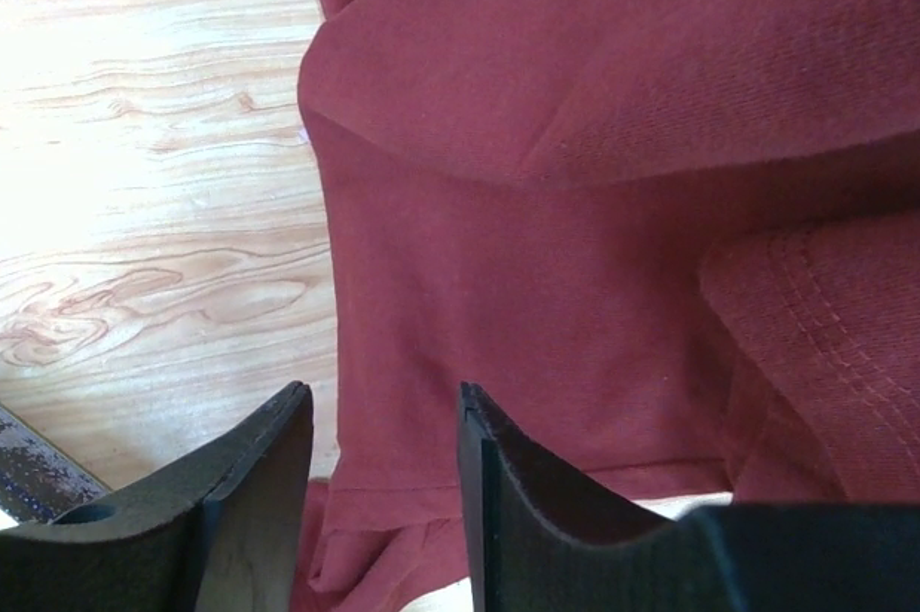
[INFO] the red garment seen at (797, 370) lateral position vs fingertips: 78 mm right
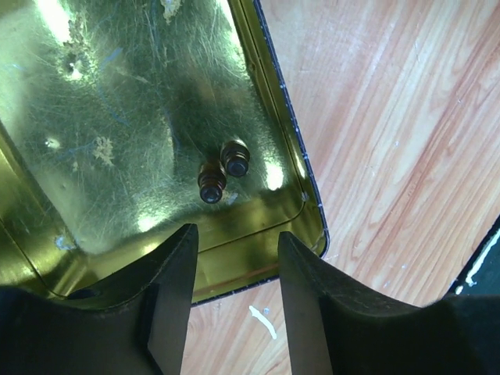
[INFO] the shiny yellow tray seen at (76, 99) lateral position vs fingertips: 83 mm left
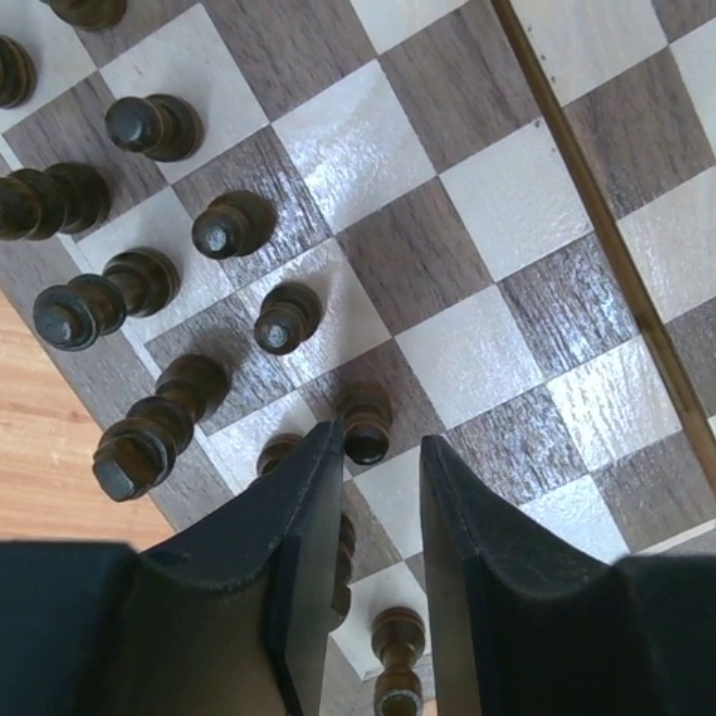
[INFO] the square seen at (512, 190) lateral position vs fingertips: 32 mm right
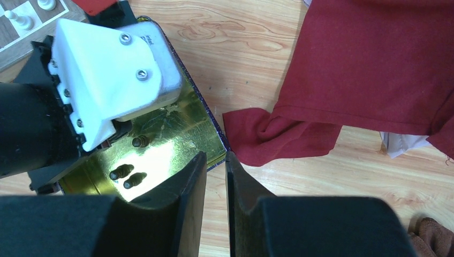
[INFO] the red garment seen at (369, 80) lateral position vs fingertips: 142 mm right
